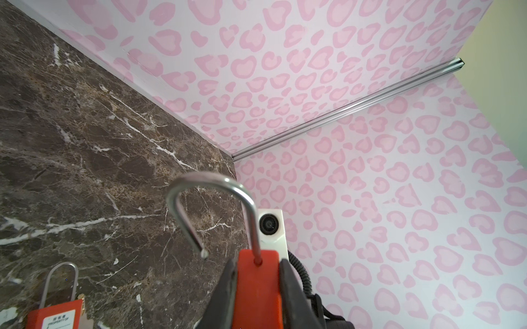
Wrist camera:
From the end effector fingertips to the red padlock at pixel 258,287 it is 1.6 cm.
